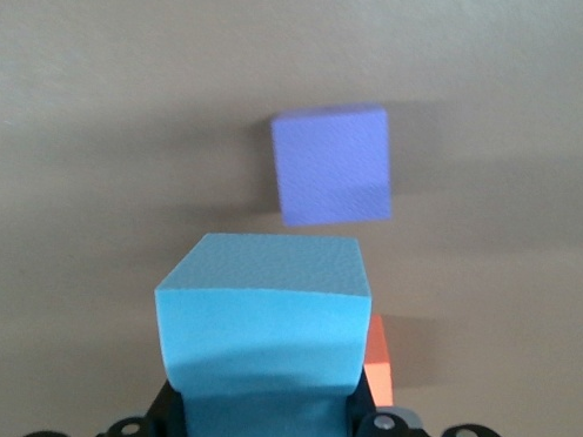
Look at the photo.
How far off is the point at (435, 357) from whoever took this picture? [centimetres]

Close to 34.9 centimetres.

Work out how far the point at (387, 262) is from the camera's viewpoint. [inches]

About 12.8 inches.

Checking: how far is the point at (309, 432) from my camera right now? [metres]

That's 0.130 metres.

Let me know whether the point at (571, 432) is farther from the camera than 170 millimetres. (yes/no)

yes

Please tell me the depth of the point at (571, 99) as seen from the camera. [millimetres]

I'd say 278 millimetres.

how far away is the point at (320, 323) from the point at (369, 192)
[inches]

The distance is about 5.2 inches.

